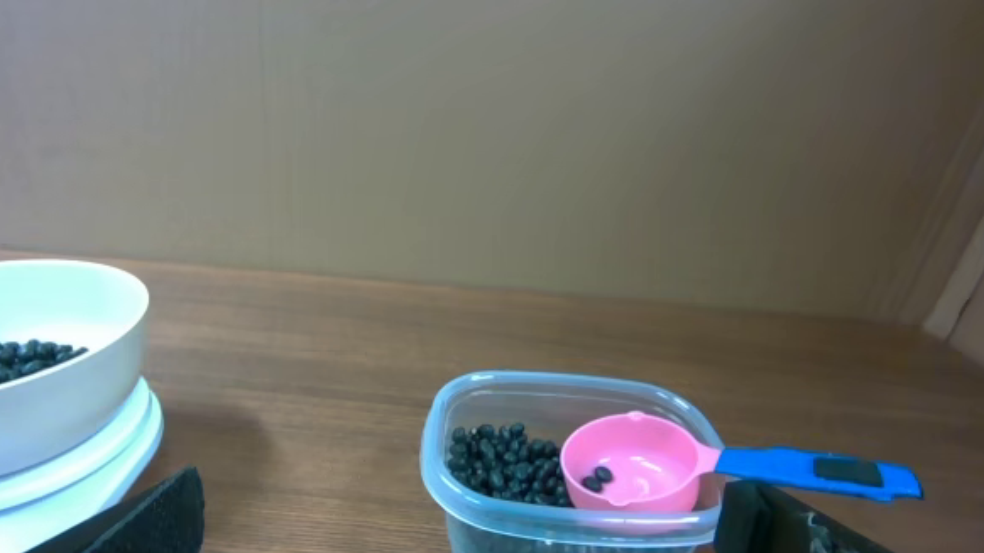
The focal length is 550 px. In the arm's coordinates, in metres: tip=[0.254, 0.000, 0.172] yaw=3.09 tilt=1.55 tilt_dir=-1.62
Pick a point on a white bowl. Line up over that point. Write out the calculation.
White bowl: at (60, 301)
Where the gripper would land: below the image
Offset right in the image ≈ -0.271 m
Offset up in the image ≈ 0.259 m
Image right, in the arm's axes = (cos(yaw), sin(yaw)) = (cos(3.09), sin(3.09)) = (-0.999, 0.052)
Image up, in the arm's axes = (-sin(yaw), cos(yaw)) = (-0.052, -0.999)
Move = offset right × image right + offset up × image up = -0.271 × (-0.999, 0.052) + 0.259 × (-0.052, -0.999) = (0.257, -0.273) m
Goal = tip + move = (0.254, 0.000) + (0.257, -0.273) = (0.511, -0.273) m
Distance to move = √(0.257² + (-0.273)²) = 0.375 m
Lined up before the move (within 0.02 m)? 0.375 ≥ 0.02, so no
